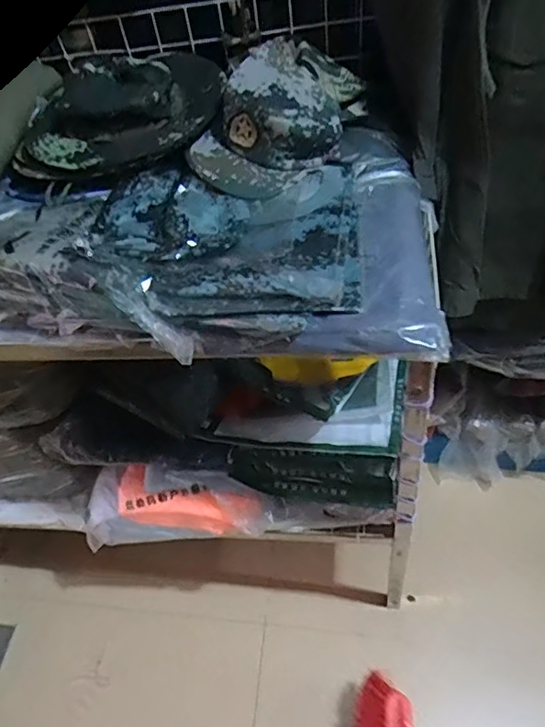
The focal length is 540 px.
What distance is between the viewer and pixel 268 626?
3.843 ft

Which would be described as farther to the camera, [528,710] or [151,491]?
[528,710]

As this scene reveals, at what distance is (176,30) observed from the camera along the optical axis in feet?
3.089

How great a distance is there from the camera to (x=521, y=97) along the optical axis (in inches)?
31.10

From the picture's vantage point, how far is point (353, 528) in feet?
3.191

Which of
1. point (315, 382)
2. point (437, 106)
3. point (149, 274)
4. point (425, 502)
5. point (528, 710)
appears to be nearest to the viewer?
point (149, 274)

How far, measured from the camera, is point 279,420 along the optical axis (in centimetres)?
97.3

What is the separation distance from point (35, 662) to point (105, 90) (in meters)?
1.117

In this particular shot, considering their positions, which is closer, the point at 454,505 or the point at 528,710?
the point at 528,710

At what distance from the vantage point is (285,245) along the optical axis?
0.666 meters

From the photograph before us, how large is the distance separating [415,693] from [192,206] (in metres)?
1.026

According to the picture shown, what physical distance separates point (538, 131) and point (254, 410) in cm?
63.6

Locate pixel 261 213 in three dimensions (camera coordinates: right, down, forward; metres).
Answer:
(-0.014, -0.200, 0.725)

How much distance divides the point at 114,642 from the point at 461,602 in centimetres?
76.3

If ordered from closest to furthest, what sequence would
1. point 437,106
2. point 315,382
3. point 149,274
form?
point 149,274
point 437,106
point 315,382

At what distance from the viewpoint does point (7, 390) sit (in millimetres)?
891

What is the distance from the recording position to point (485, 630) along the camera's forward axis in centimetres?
118.8

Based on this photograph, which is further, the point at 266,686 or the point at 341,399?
the point at 266,686

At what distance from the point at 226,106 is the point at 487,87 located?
1.246ft

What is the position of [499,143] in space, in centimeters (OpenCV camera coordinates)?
(34.8, -33.6, 83.1)

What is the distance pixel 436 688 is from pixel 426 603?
0.167 meters

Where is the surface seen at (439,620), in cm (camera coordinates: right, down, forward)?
(36.5, 56.2, 119.0)

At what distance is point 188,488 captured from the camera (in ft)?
3.099
